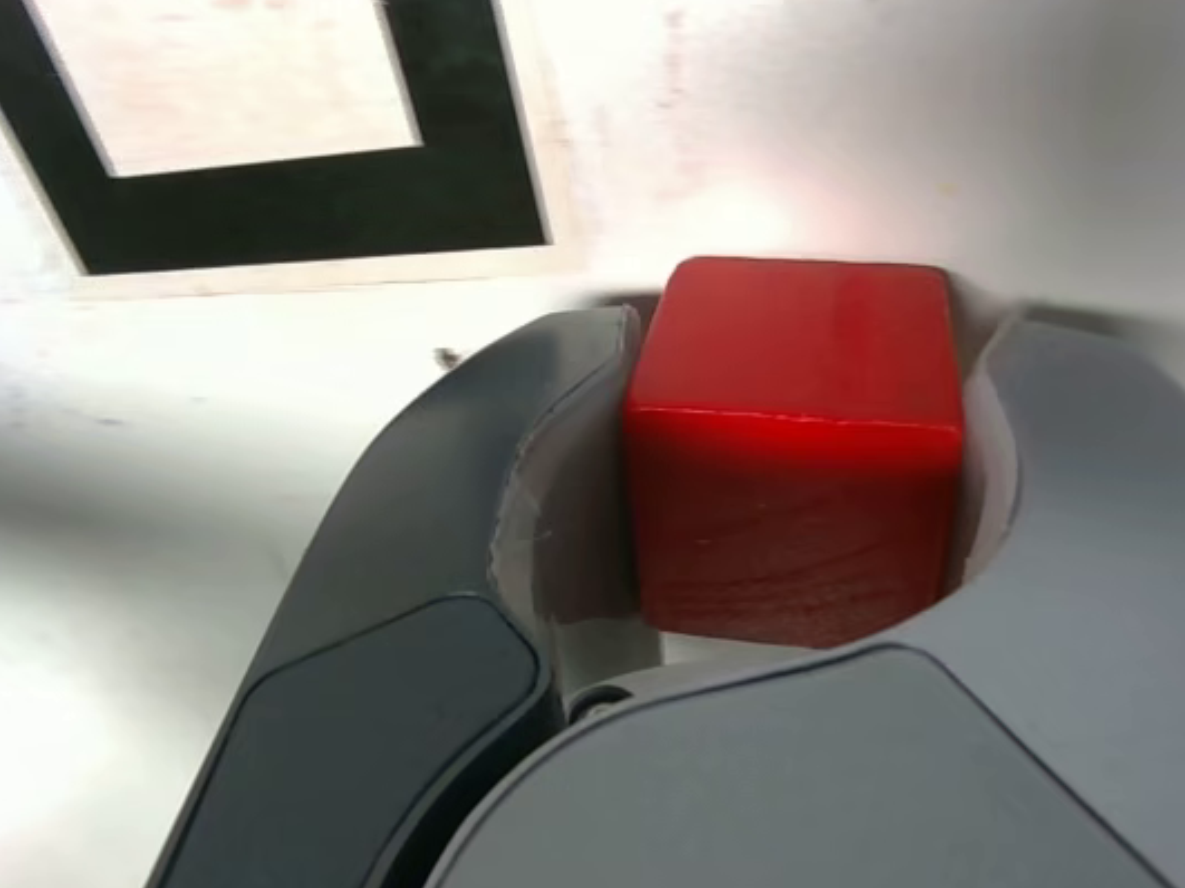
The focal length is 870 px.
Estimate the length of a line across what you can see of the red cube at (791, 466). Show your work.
Physical size ≈ 5.6 cm
Endpoints: (785, 643), (800, 262)
Apparent size = √((800 − 785)² + (643 − 262)²) = 381 px
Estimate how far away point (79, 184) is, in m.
0.158
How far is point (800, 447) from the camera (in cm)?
10.5
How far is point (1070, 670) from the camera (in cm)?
6.0
